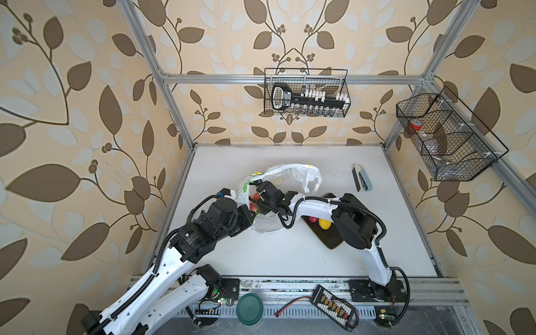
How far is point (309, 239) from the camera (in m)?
0.872
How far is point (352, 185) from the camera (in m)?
1.053
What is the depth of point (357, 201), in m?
0.568
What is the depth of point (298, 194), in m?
0.699
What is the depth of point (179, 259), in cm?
45.7
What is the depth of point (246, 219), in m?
0.619
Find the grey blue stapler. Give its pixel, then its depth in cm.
(360, 177), 104.3 cm
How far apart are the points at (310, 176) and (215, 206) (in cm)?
36.9
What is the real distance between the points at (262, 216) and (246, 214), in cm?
33.4
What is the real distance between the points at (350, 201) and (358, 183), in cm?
50.5
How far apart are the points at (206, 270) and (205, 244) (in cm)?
25.7
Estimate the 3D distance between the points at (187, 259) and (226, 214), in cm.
12.8
